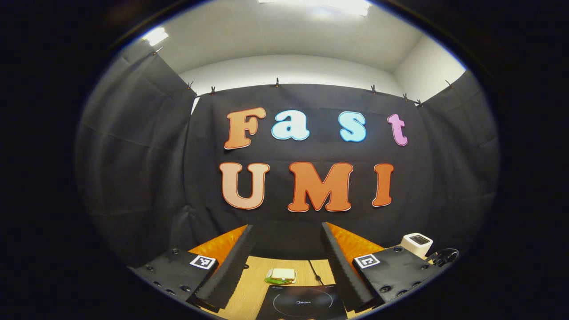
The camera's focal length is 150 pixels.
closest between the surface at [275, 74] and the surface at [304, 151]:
the surface at [304, 151]
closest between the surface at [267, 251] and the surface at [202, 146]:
the surface at [267, 251]
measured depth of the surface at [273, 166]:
751 mm
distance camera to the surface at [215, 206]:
748 mm
